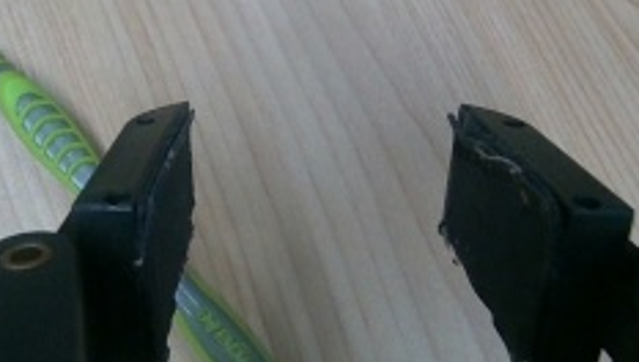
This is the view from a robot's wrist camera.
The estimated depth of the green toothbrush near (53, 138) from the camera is 14.7 centimeters.
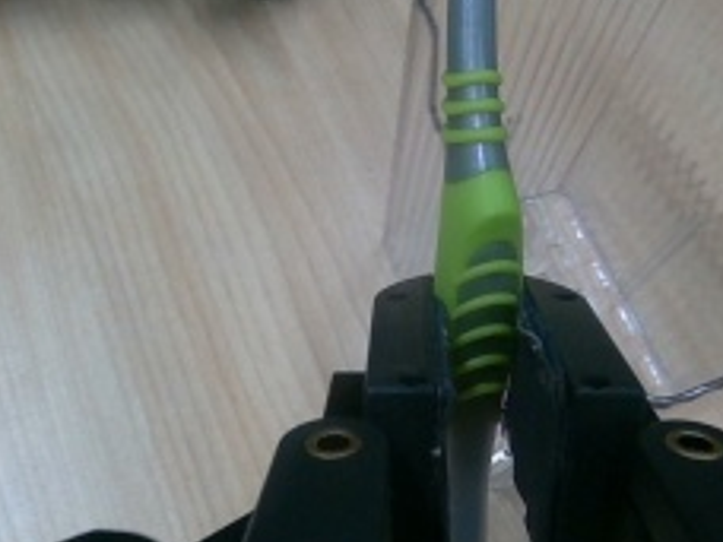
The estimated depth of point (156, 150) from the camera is 26.0 centimeters.
